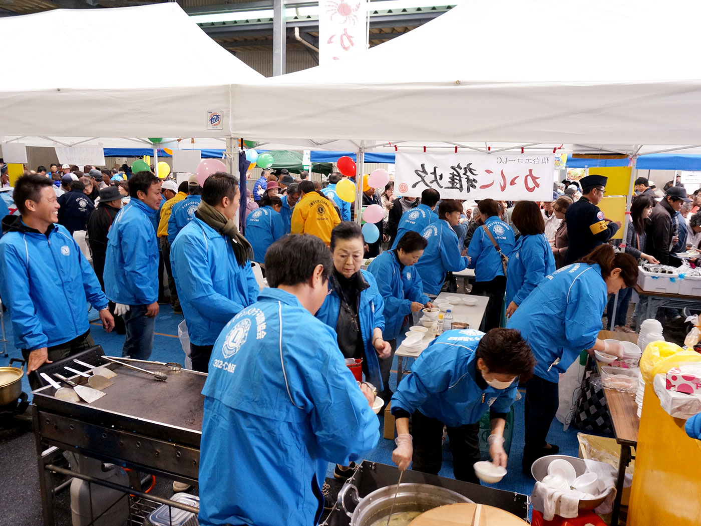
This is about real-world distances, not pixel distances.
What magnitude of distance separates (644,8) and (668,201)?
4.80 meters

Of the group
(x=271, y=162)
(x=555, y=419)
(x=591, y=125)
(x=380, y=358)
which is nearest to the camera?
(x=591, y=125)

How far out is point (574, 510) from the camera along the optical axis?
208cm

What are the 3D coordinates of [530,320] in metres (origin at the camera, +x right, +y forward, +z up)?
(1.18, 3.07, -0.38)

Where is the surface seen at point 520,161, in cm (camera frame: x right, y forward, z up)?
(140, 388, 84)

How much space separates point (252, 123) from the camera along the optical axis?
304cm

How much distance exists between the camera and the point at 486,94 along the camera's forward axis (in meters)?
2.65

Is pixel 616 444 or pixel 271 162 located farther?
pixel 271 162

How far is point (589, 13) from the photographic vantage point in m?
3.09

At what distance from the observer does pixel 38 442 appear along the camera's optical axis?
2.33 metres

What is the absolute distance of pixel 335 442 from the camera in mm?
1399

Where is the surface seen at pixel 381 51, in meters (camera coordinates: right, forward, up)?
(0.21, 3.24, 1.46)

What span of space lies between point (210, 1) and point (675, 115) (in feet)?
59.4

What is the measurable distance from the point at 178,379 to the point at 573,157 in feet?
21.1

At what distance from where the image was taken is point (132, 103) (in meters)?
3.21

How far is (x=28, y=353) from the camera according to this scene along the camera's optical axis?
2.98 meters

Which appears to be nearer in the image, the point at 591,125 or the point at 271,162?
the point at 591,125

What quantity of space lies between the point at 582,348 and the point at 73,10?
511 cm

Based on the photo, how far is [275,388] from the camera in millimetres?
1359

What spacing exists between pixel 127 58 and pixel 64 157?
5.65 meters

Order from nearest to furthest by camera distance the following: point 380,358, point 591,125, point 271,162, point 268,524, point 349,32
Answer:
point 268,524
point 591,125
point 380,358
point 349,32
point 271,162

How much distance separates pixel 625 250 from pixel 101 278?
6742 mm

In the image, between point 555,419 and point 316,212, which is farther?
point 316,212
